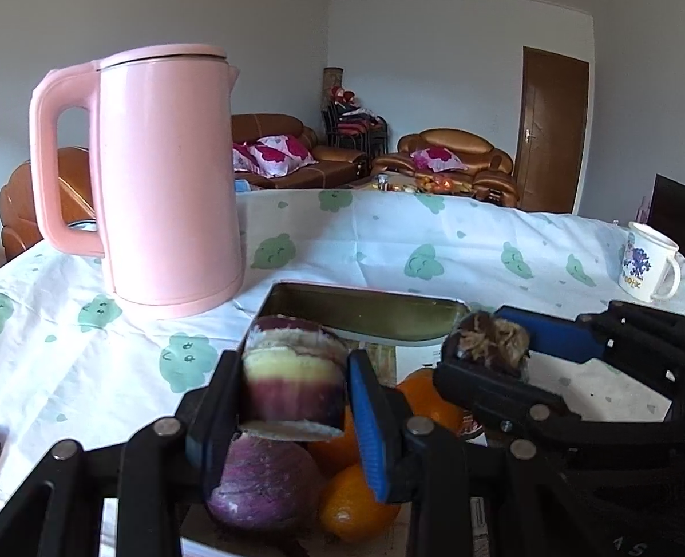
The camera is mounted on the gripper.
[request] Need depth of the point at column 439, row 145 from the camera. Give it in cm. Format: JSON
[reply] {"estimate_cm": 365.4}
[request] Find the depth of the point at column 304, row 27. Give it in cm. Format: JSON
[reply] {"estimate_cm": 349.8}
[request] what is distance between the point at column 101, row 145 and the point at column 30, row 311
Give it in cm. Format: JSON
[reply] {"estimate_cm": 17.2}
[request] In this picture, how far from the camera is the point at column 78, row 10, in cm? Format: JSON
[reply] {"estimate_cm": 126.9}
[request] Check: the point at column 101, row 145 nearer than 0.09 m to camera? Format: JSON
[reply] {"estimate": false}
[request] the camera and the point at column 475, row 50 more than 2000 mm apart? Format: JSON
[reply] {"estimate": true}
